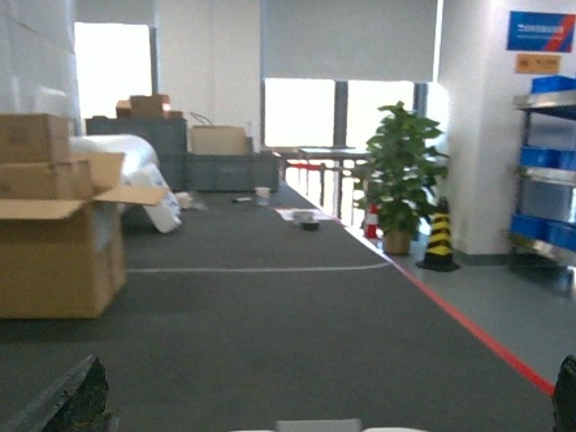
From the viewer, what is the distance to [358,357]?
91.5cm

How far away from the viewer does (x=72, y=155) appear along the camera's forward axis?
4.135 ft

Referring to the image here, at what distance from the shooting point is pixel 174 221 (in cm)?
194.4

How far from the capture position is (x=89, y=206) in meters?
1.039

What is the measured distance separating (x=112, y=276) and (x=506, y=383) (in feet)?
2.828

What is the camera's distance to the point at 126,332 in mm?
1008

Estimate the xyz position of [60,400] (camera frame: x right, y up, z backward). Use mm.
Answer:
(-36, -29, -80)

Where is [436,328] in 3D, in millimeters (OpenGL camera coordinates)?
(302, -230, -1055)

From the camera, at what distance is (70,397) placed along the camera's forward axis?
0.268ft

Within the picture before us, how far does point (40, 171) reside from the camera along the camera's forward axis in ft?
3.402

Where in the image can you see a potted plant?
(401, 178)

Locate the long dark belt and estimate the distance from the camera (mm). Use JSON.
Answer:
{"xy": [251, 327], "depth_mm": 1051}

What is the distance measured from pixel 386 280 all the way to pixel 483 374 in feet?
1.750

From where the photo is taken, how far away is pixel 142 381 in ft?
2.677
